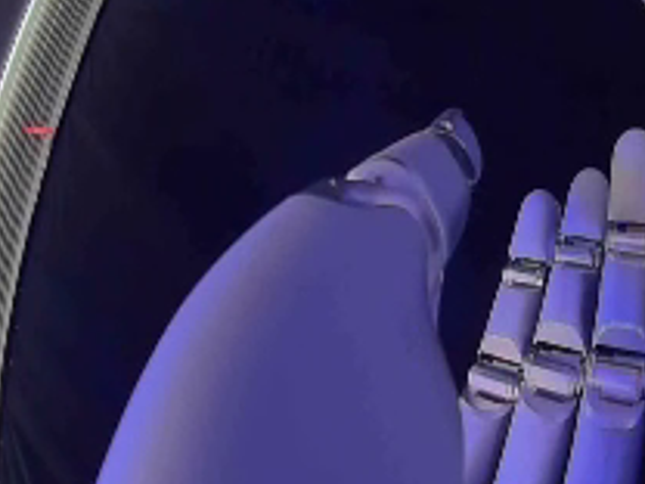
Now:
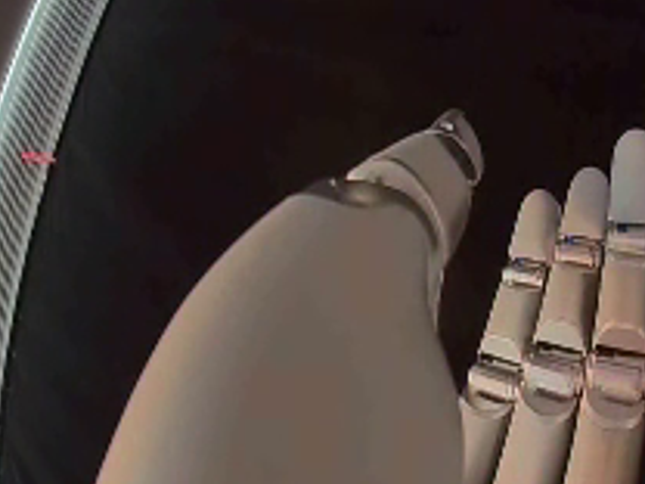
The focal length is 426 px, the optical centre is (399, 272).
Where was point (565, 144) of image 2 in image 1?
[563, 143]
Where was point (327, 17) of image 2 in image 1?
[333, 1]
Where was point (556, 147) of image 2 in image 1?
[554, 146]
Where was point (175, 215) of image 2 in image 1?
[179, 192]
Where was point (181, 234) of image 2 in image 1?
[185, 210]
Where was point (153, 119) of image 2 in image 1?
[158, 96]
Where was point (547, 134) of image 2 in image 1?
[546, 126]
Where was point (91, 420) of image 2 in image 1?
[92, 392]
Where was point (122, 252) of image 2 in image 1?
[125, 227]
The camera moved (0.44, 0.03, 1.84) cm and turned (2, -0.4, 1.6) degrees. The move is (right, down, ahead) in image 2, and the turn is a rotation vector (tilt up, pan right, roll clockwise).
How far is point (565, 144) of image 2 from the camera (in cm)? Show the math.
In image 1: (563, 143)
Lens distortion: too large to triangulate
Depth ≈ 57.8 cm
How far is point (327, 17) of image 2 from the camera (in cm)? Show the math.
In image 1: (333, 1)
Lens distortion: too large to triangulate
Depth ≈ 75.8 cm
